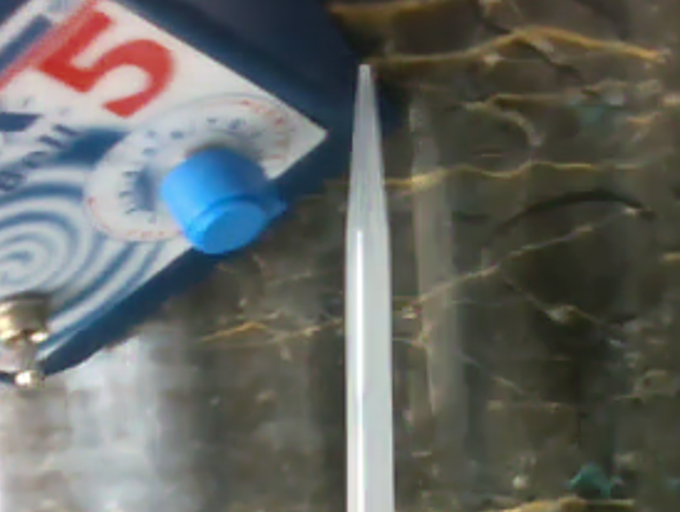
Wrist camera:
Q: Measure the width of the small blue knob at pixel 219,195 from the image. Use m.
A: 0.022 m
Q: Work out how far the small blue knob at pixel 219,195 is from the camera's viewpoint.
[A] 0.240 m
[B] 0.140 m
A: [A]
